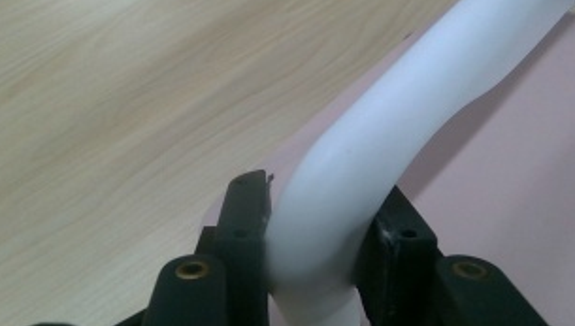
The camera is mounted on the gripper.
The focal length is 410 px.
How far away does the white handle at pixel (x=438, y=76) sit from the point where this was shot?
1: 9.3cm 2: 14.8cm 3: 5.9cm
1
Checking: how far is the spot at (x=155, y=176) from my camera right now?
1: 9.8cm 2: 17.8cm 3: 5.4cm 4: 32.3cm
4
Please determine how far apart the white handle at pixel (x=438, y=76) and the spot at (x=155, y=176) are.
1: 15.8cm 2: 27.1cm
2
